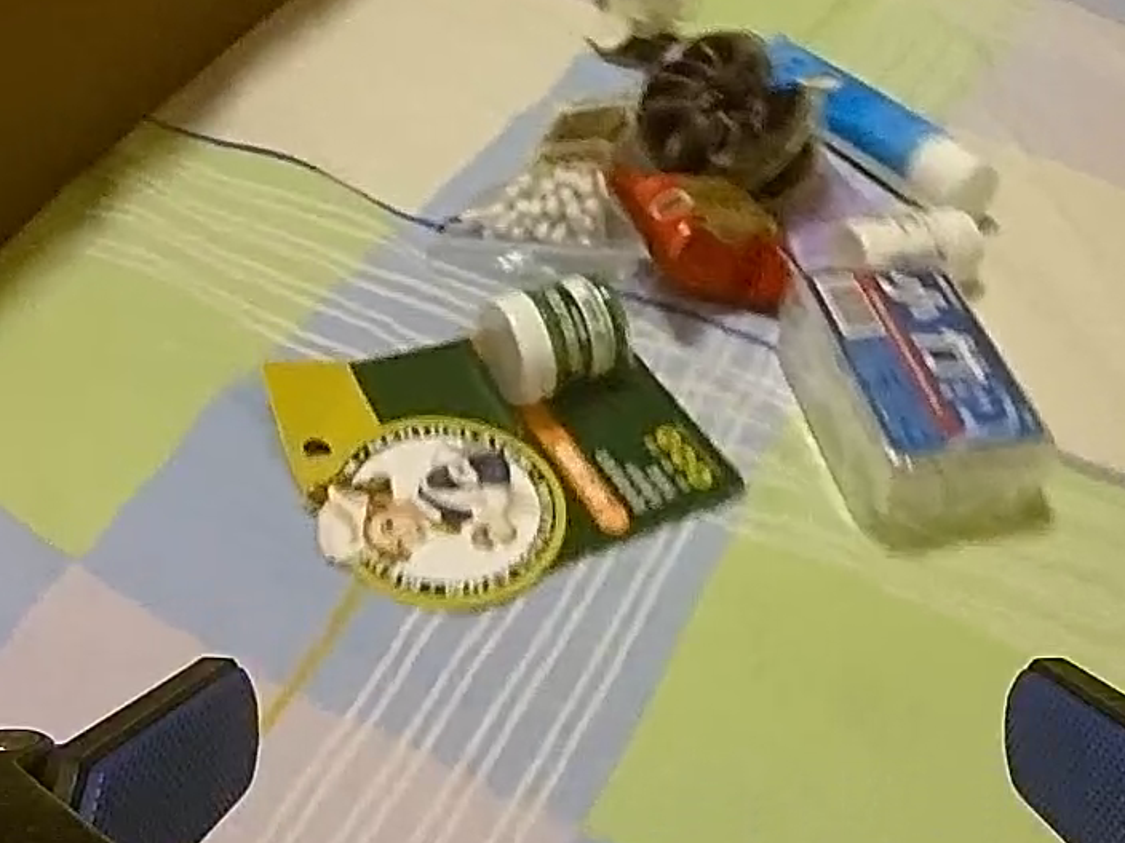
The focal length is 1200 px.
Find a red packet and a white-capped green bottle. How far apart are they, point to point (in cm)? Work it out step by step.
Red packet: at (699, 233), depth ≈ 36.2 cm
White-capped green bottle: at (556, 340), depth ≈ 33.2 cm
Difference in the image plane ≈ 5.4 cm
Depth difference = 36.2 - 33.2 = 3.0 cm
Straight-line distance = √(difference in the image plane² + depth difference²) = √(5.4² + 3.0²) = 6.2 cm
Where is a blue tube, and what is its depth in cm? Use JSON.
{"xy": [879, 117], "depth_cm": 44.3}
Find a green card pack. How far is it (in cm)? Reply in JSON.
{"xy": [494, 468], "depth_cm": 32.9}
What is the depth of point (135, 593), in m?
0.286
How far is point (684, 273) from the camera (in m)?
0.366
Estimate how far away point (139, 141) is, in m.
0.427
